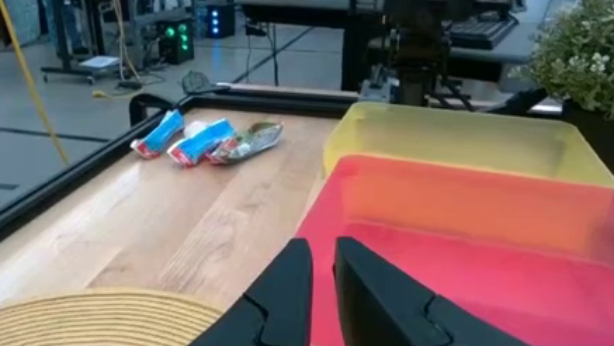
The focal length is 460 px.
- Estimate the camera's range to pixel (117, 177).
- 533 millimetres
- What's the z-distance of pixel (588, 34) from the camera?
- 491 millimetres
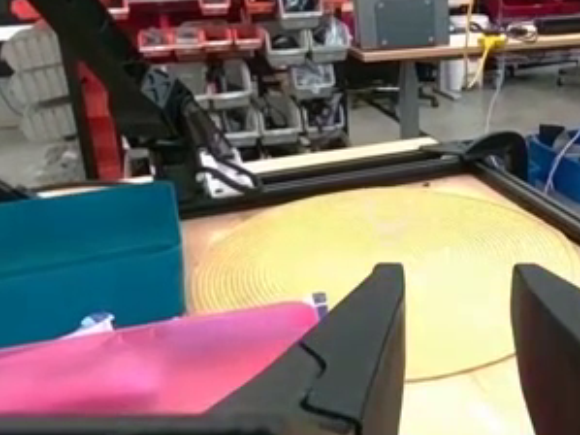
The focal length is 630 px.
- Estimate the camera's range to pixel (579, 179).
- 2446 millimetres
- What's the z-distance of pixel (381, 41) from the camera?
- 2284 millimetres
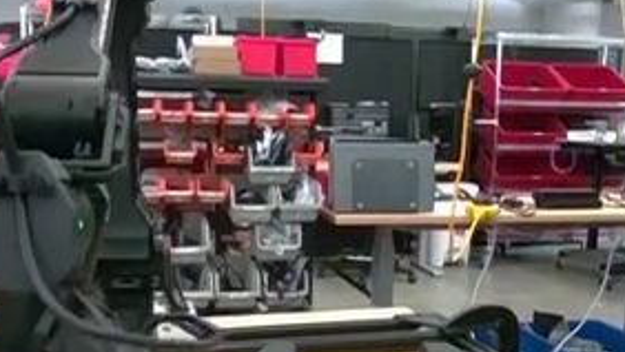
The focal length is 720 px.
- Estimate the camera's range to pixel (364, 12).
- 4970 millimetres
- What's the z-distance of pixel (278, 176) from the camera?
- 2388 millimetres
